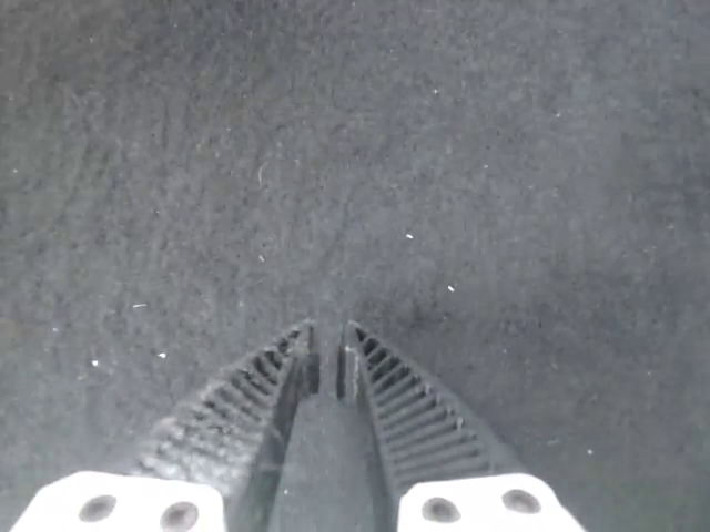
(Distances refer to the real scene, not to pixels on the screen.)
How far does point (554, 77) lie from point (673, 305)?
2.75 inches

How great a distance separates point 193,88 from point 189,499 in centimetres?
11.6

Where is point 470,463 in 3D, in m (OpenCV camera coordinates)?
(0.020, 0.034, 0.084)

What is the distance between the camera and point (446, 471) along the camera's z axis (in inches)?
3.24

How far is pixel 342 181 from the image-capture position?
0.143m

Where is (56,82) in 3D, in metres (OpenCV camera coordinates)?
(-0.089, -0.053, 0.154)

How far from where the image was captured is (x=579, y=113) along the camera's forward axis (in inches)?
5.50

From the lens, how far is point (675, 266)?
0.445ft

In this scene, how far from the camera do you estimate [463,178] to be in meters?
0.141

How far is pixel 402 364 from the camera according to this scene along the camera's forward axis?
109 mm

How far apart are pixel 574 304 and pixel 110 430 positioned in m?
0.133

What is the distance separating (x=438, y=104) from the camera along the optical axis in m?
0.143

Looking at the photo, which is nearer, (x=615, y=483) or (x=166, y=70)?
(x=615, y=483)

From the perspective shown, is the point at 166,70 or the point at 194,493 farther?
the point at 166,70

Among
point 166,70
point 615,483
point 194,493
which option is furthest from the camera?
point 166,70

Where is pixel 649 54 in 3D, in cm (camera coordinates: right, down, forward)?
(8.3, -5.6, 13.9)

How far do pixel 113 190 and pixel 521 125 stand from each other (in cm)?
11.9

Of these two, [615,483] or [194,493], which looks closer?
[194,493]

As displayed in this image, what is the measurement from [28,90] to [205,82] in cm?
5.6

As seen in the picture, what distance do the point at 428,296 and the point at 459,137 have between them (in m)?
0.045

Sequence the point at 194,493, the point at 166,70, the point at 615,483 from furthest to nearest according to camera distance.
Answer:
1. the point at 166,70
2. the point at 615,483
3. the point at 194,493

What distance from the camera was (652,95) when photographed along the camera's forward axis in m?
0.138

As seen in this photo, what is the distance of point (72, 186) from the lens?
0.492 ft
